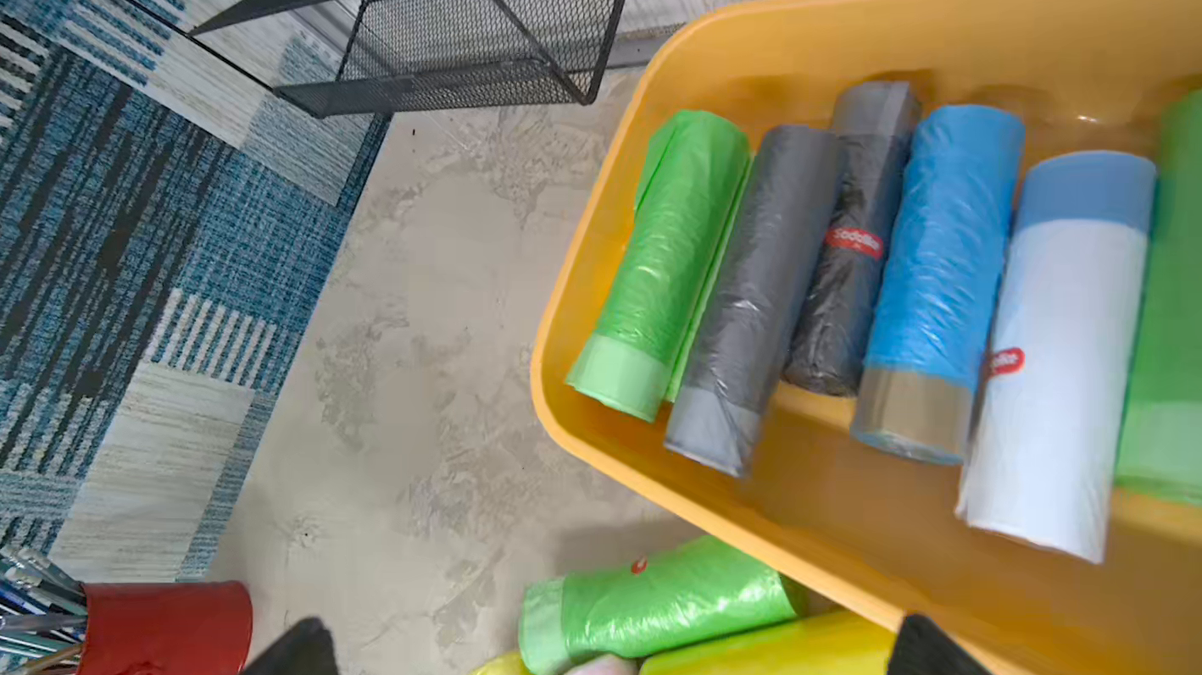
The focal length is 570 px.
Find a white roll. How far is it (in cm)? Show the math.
Position in the image: (1034, 495)
Endpoints: (1029, 541), (1085, 153)
Span in the image = √((1085 − 1029)² + (541 − 153)²) = 392 px
True span ≈ 14.6 cm
Depth = focal length × true span / span in the image = 570 × 14.6 / 392 = 21.2 cm
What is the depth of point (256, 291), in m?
0.613
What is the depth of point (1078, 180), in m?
0.229
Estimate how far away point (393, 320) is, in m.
0.519
